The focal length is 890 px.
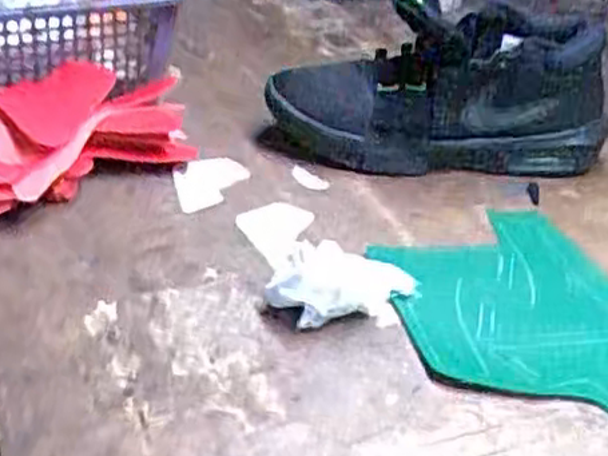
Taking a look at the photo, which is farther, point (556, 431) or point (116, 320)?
point (116, 320)

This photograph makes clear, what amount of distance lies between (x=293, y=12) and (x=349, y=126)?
400 mm

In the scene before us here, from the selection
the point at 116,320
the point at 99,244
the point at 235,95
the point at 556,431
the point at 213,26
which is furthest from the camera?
the point at 213,26

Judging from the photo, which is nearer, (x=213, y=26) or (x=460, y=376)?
(x=460, y=376)

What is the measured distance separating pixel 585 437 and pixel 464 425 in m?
0.069

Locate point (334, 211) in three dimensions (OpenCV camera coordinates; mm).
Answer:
(24, -12, 693)

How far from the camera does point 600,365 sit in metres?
0.561

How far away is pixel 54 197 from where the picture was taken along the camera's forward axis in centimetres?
66.0

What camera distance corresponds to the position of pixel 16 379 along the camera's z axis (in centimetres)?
51.0

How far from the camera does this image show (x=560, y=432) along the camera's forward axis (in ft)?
1.675

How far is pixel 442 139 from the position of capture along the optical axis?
0.764 metres

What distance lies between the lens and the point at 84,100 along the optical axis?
27.84 inches

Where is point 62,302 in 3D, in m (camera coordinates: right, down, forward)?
(-0.159, 0.049, 0.584)

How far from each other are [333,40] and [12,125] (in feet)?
1.652

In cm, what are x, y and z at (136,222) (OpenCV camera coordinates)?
(-12.6, -0.4, 66.9)

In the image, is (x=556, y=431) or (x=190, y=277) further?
(x=190, y=277)

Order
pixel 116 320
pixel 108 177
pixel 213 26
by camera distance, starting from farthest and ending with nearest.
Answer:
pixel 213 26 → pixel 108 177 → pixel 116 320

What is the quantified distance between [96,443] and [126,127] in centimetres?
30.4

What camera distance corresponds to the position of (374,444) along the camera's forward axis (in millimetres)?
495

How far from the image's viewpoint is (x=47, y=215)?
655mm

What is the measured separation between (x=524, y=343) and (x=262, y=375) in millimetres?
178

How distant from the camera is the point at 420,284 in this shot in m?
0.618

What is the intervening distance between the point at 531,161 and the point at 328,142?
0.175m
